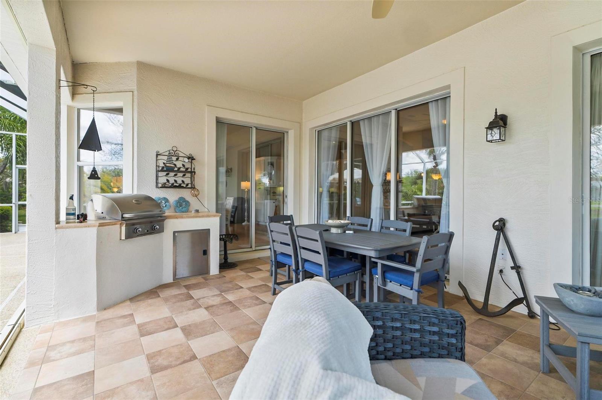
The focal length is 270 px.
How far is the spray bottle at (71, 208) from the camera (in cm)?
273.4
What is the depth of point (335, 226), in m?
3.52
